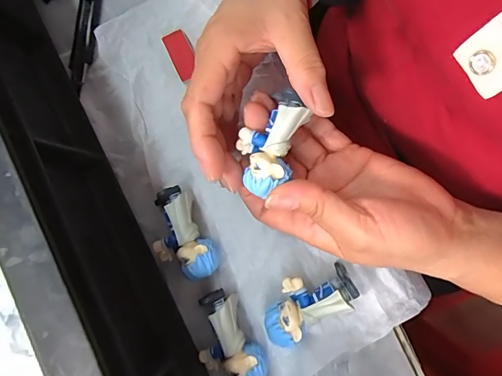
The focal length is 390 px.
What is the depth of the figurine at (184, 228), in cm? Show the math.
Edges: (159, 191), (202, 279)
Physical size ≈ 6.5 cm
Apparent size = √((202 − 159)² + (279 − 191)²) = 98 px
Depth = focal length × physical size / apparent size = 390 × 6.5 / 98 = 25.9 cm
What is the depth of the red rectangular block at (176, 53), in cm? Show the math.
Edges: (169, 33), (190, 79)
Physical size ≈ 3.9 cm
Apparent size = √((190 − 169)² + (79 − 33)²) = 51 px
Depth = focal length × physical size / apparent size = 390 × 3.9 / 51 = 29.8 cm
